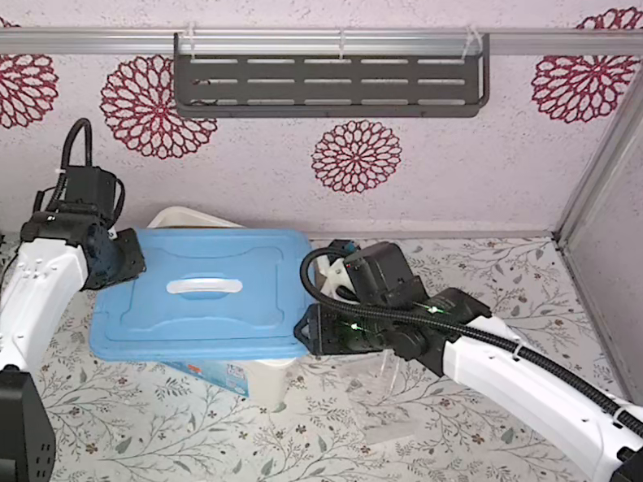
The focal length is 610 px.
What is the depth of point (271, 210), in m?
1.254
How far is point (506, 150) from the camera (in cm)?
113.9
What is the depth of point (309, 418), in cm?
98.1
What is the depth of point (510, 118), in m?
1.084
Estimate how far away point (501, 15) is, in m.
0.940
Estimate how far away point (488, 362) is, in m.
0.554
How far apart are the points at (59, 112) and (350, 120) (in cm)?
51.7
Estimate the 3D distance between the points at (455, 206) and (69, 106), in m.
0.774
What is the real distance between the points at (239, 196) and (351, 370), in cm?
41.9
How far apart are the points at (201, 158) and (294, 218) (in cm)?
24.2
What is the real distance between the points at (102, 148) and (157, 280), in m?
0.336
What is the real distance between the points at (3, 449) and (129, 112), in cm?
71.5
